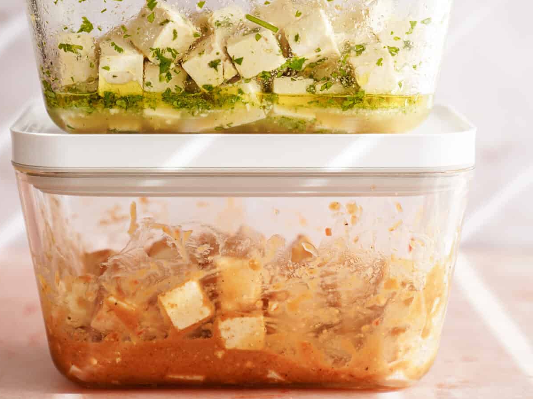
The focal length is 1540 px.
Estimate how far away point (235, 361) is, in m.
0.675
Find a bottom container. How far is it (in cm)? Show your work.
Position in the image: (242, 253)
Endpoints: (31, 253), (456, 249)
Span in pixels = √((456 − 31)² + (253 − 249)²) = 425 px
Actual span ≈ 18.5 cm
Distance = focal length × actual span ÷ span in pixels = 1540 × 18.5 ÷ 425 = 67.0 cm
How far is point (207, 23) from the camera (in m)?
0.665
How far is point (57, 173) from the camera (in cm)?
67.1
